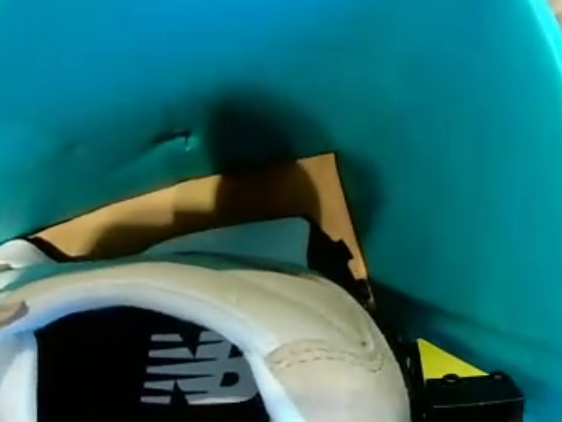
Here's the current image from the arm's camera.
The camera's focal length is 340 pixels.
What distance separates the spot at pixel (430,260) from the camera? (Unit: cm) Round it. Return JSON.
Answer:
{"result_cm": 10}
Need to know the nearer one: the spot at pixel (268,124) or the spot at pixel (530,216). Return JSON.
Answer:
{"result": "spot at pixel (530,216)"}
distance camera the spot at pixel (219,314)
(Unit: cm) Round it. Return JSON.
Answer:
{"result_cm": 7}
